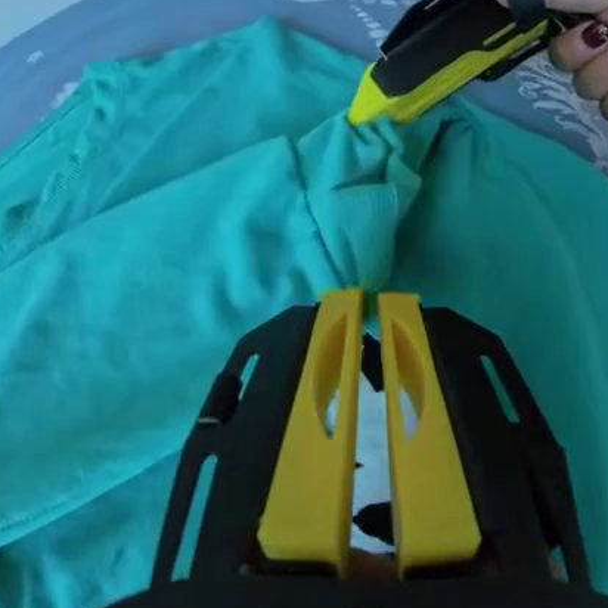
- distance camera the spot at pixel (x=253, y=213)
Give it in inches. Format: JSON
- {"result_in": 13.9}
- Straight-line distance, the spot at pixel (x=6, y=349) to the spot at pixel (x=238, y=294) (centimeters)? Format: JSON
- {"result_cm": 22.6}
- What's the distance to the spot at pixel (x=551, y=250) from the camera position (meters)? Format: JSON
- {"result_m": 0.293}
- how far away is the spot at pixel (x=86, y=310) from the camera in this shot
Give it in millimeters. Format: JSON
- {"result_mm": 336}
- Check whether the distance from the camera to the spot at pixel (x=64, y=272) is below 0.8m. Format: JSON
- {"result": true}
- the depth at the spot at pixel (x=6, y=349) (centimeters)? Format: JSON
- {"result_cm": 32.8}
